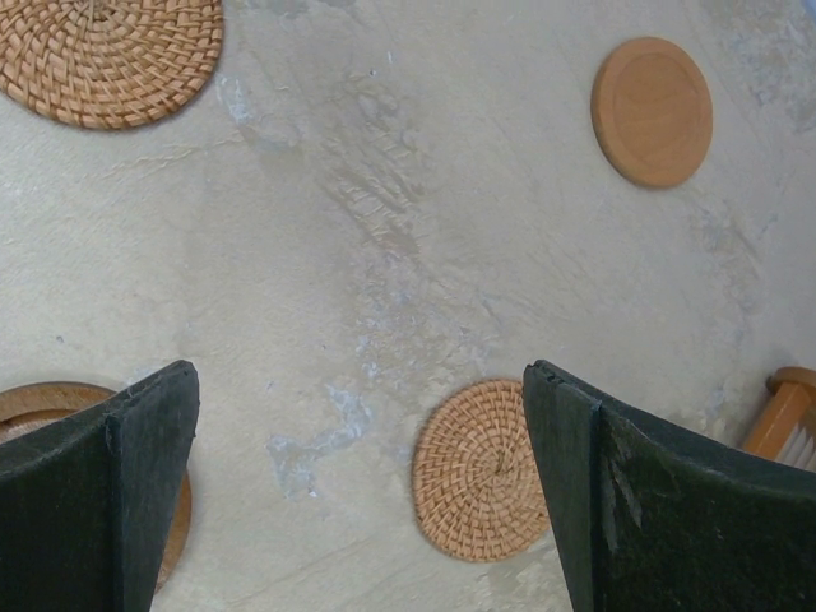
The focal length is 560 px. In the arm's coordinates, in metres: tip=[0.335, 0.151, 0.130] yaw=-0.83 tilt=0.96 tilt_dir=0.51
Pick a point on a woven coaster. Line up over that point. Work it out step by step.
Woven coaster: pixel (102, 63)
Going straight down, the gripper lands at: (282, 353)
Gap right in the picture ≈ -0.080 m
Gap up in the picture ≈ 0.125 m
Picture right, in the arm's axes = (cos(yaw), sin(yaw)) = (cos(-0.83), sin(-0.83)) = (0.675, -0.738)
Picture up, in the arm's axes = (-sin(yaw), cos(yaw)) = (0.738, 0.675)
Move = gap right × picture right + gap up × picture up = -0.080 × (0.675, -0.738) + 0.125 × (0.738, 0.675) = (0.038, 0.143) m
New position = tip + move = (0.335, 0.151) + (0.038, 0.143) = (0.373, 0.294) m
Distance to move = √(0.038² + 0.143²) = 0.148 m
Lined up already (within 0.02 m)? 0.148 ≥ 0.02, so no
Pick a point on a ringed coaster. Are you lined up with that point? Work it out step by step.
Ringed coaster: pixel (650, 89)
Going straight down, the gripper lands at: (282, 353)
Gap right in the picture ≈ 0.219 m
Gap up in the picture ≈ 0.155 m
Picture right, in the arm's axes = (cos(yaw), sin(yaw)) = (cos(-0.83), sin(-0.83)) = (0.675, -0.738)
Picture up, in the arm's axes = (-sin(yaw), cos(yaw)) = (0.738, 0.675)
Move = gap right × picture right + gap up × picture up = 0.219 × (0.675, -0.738) + 0.155 × (0.738, 0.675) = (0.262, -0.057) m
New position = tip + move = (0.335, 0.151) + (0.262, -0.057) = (0.597, 0.094) m
Distance to move = √(0.262² + (-0.057)²) = 0.268 m
Lined up (within 0.02 m)? 0.268 ≥ 0.02, so no
